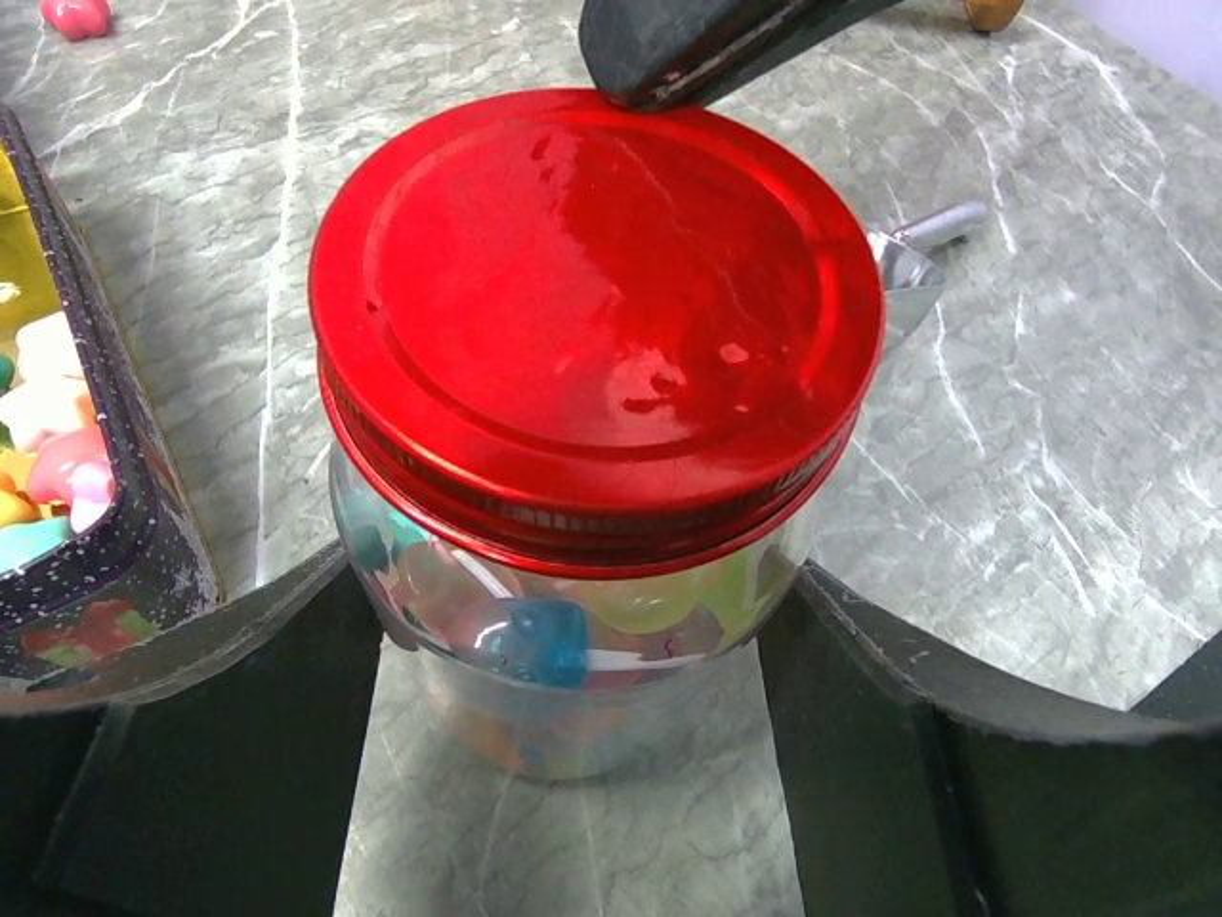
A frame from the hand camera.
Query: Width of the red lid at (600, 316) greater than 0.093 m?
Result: No
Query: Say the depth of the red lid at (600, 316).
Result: 0.08 m
